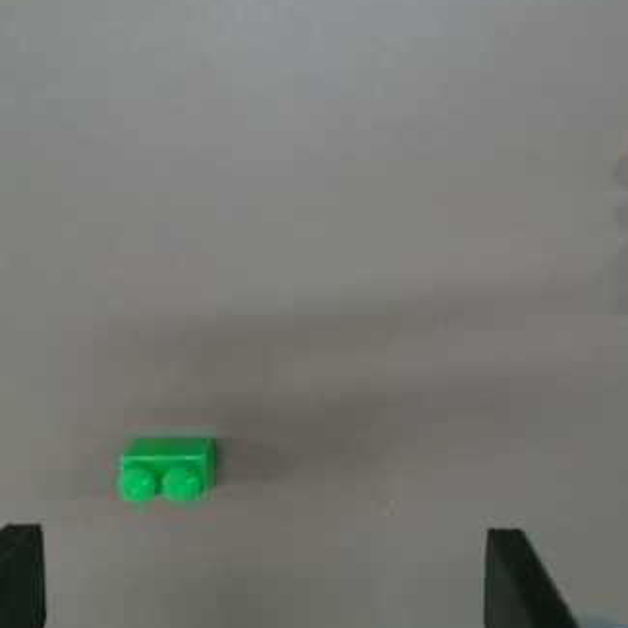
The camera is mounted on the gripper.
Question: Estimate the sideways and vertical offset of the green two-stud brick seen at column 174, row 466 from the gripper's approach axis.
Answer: 93 mm left; 122 mm down.

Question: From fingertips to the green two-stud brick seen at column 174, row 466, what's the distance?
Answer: About 406 mm.

